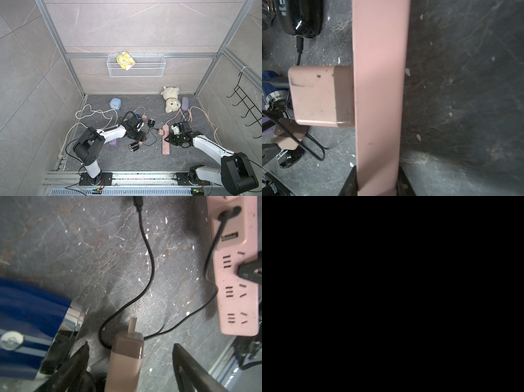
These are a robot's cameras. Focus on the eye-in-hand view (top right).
Relative to the gripper's fingertips, the pink power strip located at [379, 72] is positioned 0.1cm to the left, 7.5cm up and 0.5cm back.
